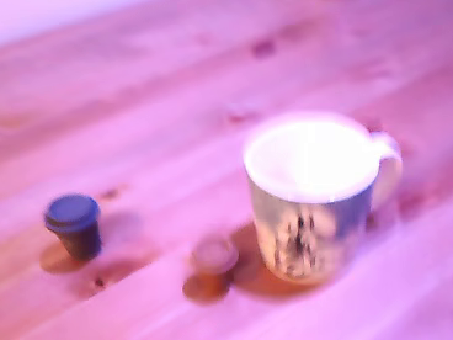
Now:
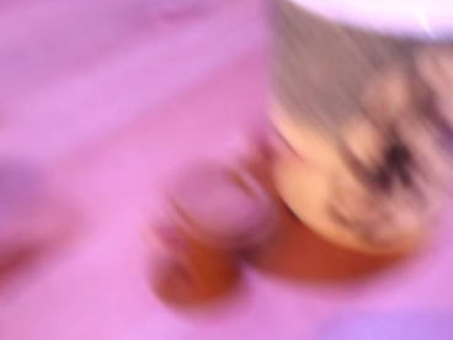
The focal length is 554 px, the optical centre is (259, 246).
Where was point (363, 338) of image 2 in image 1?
[275, 325]
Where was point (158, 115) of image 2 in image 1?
[210, 190]
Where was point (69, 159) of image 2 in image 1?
[157, 214]
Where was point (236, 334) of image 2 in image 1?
[217, 315]
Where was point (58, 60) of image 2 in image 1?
[162, 148]
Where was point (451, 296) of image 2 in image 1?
[326, 311]
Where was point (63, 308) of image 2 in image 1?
[142, 293]
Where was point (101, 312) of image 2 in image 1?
[158, 297]
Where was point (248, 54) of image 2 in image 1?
hidden
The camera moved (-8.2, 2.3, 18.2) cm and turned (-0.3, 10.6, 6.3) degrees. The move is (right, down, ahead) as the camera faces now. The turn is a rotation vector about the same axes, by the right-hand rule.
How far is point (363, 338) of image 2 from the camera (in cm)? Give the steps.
Match in image 1: (275, 325)
Lens distortion: small
With the camera's turn undone = (275, 325) rotated by (0.3, -10.6, -6.3) degrees = (181, 326)
Disparity in x = 181 - 363 = -182 px
Pixels from centre = 181 - 259 = -78 px
Depth = (focal length * move right - pixels from centre * move ahead) / disparity = (554 * (-8.2) - (-78) * 18.2) / (-182) = (-4542.8 - (-1419.6)) / (-182) = -3123.2 / (-182) = 17.2 cm
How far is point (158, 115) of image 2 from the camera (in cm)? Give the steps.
Match in image 1: (210, 190)
Lens distortion: small
With the camera's turn undone = (210, 190) rotated by (0.3, -10.6, -6.3) degrees = (98, 197)
Disparity in y = 197 - 115 = 82 px
Pixels from centre = 197 - 246 = -49 px
Depth = (focal length * move down - pixels from centre * move ahead) / disparity = (554 * 2.3 - (-49) * 18.2) / 82 = (1274.2 - (-891.8)) / 82 = 2166 / 82 = 26.4 cm
